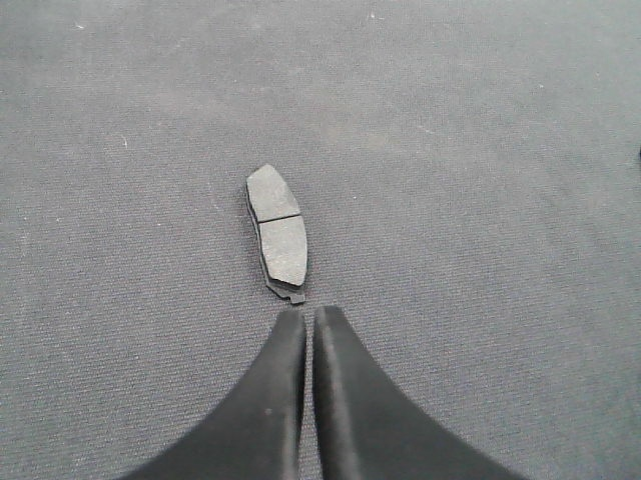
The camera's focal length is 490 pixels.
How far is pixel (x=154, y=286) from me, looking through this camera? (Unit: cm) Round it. 33 centimetres
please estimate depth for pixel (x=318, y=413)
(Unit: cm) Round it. 11 centimetres
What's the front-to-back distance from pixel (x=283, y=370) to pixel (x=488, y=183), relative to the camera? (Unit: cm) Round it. 32 centimetres
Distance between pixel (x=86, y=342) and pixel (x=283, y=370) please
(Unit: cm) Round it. 26 centimetres
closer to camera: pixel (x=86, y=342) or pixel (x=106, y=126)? pixel (x=86, y=342)
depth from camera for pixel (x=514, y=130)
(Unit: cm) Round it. 45 centimetres
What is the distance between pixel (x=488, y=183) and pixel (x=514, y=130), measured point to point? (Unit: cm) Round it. 7 centimetres
